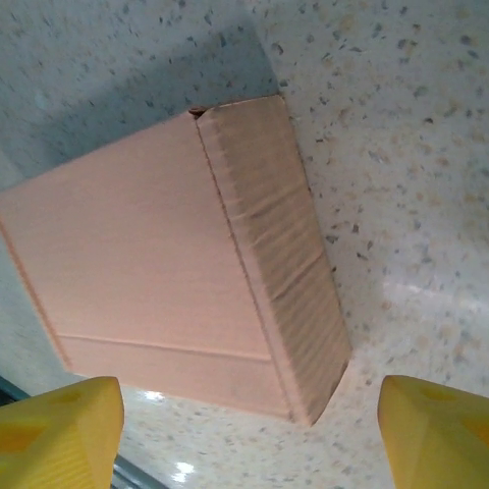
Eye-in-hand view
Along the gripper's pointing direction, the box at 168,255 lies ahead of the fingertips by 4.8cm.
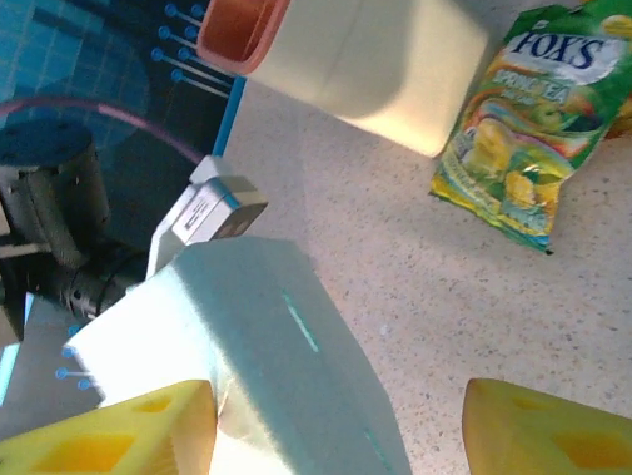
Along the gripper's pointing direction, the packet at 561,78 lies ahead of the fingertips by 25.3cm.
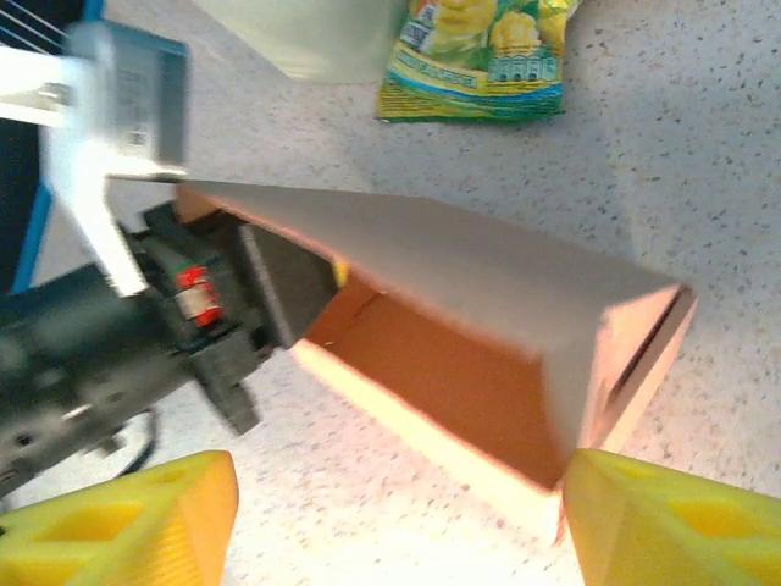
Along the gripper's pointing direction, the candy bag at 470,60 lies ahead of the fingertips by 23.4cm.
